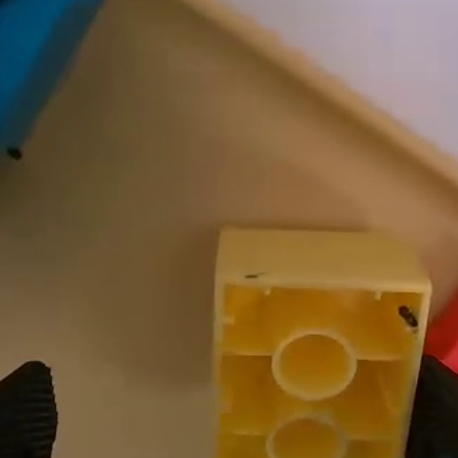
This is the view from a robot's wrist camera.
1. Compared with the spot now at the image centre, does the wooden tray at pixel <138, 184> slip out of the picture later or earlier when the camera turns right?
earlier
2. Suppose the right side of the image were blacked out. Would the yellow block at pixel <311, 374> be hidden?
yes
